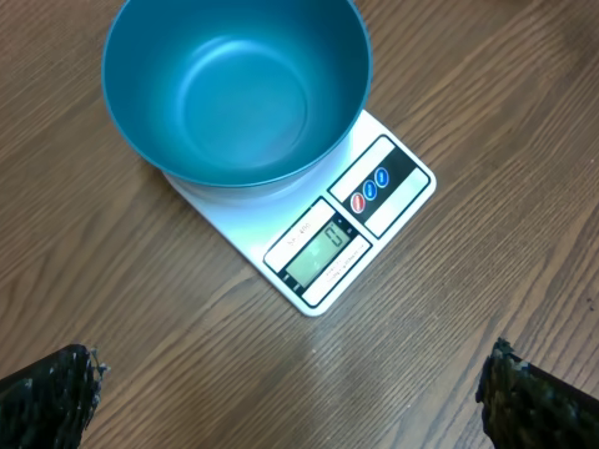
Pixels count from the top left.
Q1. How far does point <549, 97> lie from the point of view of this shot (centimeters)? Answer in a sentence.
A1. Looking through the camera, point <549, 97> is about 36.2cm away.

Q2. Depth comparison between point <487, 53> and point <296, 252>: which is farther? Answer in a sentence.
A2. Comparing point <487, 53> with point <296, 252>, the object at greater depth is point <487, 53>.

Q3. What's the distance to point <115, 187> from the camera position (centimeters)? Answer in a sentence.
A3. Along the camera's viewing axis, point <115, 187> is 33.3cm out.

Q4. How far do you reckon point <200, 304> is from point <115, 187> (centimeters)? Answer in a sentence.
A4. As the crow flies, point <200, 304> to point <115, 187> is 12.2cm.

